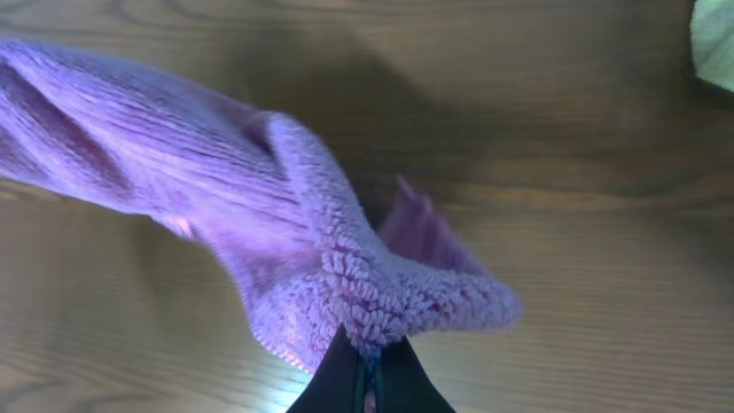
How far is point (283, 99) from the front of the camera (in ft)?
1.246

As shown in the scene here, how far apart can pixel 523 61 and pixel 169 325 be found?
410mm

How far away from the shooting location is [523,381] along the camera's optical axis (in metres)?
0.278

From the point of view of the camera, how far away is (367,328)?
0.254 ft

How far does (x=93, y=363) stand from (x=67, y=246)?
0.424 ft

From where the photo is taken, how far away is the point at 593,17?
0.328m

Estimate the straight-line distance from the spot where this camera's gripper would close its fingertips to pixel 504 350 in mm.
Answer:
233

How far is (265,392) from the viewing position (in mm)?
318

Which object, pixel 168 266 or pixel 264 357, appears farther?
pixel 168 266

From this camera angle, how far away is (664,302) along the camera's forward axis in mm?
270

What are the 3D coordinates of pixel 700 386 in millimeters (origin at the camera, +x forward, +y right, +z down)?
(255, 232, 125)

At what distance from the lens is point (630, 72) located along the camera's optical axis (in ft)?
1.019

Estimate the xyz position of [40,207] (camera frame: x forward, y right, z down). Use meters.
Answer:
(0.418, -0.366, 0.002)

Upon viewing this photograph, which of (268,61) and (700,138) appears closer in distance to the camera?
(700,138)

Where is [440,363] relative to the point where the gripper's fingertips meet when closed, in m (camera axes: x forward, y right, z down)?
(0.199, 0.061, 0.090)

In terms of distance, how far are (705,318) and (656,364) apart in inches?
1.88

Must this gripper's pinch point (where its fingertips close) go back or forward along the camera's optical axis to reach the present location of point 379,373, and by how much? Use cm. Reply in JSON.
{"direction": "back", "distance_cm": 3.0}

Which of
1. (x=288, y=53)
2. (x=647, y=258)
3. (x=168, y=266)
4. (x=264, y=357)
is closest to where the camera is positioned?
(x=647, y=258)

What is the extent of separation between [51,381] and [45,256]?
12.9cm

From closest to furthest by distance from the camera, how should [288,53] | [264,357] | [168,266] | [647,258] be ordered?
[647,258] < [264,357] < [168,266] < [288,53]

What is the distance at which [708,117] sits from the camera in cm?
29.0

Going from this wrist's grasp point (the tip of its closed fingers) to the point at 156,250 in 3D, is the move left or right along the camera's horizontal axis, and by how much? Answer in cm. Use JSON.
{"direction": "left", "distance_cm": 20.8}

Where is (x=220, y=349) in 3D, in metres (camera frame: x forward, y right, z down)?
(0.335, -0.129, 0.131)

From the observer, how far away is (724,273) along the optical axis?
10.45 inches

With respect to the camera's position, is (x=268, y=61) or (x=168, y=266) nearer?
(x=168, y=266)

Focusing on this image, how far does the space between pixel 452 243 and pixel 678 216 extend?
0.170 meters

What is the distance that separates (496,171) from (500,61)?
4.15 inches
